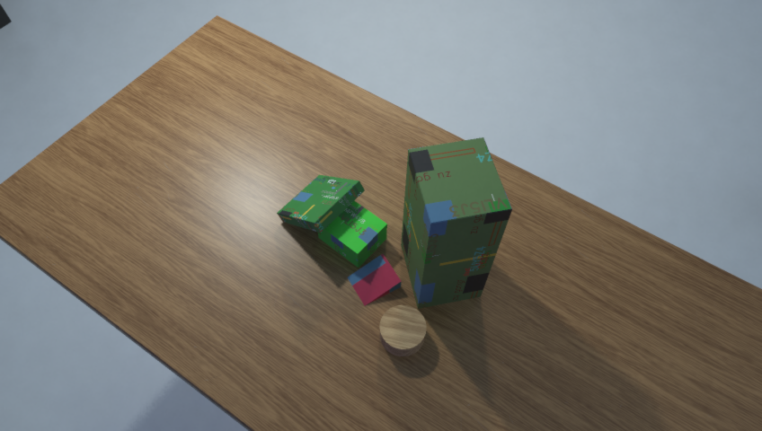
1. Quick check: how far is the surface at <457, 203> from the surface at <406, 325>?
approximately 19.6cm
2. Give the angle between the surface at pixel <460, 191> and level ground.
approximately 0 degrees
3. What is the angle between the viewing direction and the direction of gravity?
approximately 33 degrees
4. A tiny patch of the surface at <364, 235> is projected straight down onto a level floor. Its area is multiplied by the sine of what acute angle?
approximately 90 degrees
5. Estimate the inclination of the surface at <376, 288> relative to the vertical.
approximately 73 degrees
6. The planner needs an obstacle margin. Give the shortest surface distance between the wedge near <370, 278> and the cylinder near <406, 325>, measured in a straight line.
approximately 2.9cm
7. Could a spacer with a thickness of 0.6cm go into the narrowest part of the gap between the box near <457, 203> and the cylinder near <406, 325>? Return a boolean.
true
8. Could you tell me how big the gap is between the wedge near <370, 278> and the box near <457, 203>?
approximately 1.4cm
